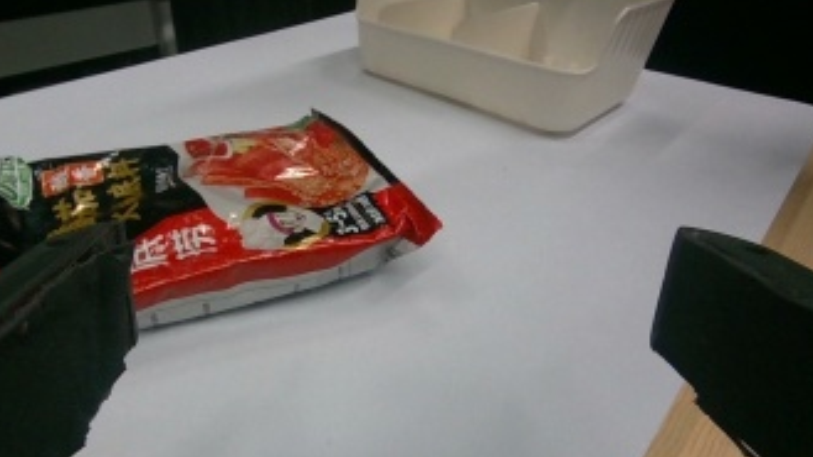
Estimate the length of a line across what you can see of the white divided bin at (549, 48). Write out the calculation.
Actual size ≈ 23.3 cm
Edges: (358, 19), (644, 63)
Apparent size = sqrt((644 - 358)^2 + (63 - 19)^2) = 289 px
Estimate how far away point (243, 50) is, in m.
0.560
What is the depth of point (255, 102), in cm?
44.4
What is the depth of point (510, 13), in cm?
45.9
